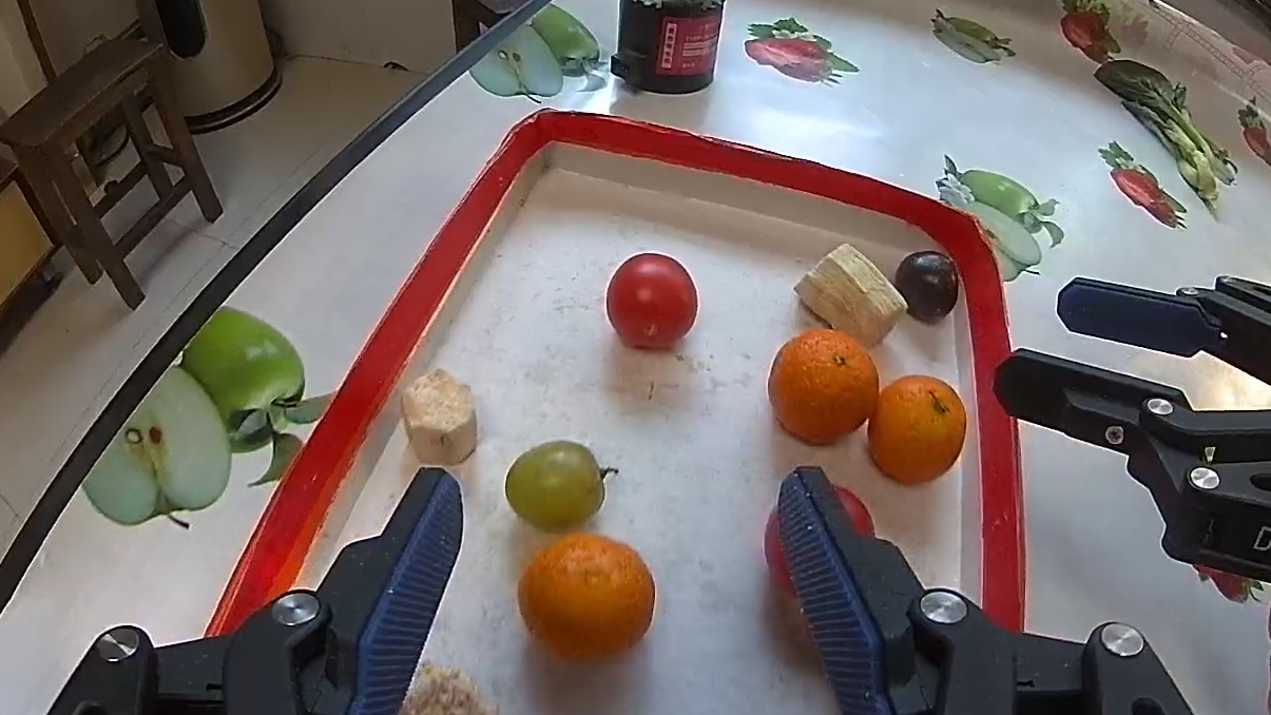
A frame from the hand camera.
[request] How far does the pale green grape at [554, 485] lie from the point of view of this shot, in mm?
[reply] Roughly 174 millimeters
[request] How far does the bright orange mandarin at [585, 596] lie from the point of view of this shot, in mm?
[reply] Roughly 147 millimeters
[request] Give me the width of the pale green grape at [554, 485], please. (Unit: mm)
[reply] Roughly 27 millimeters
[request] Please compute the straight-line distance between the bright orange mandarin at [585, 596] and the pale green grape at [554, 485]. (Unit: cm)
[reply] Roughly 3.6 centimeters
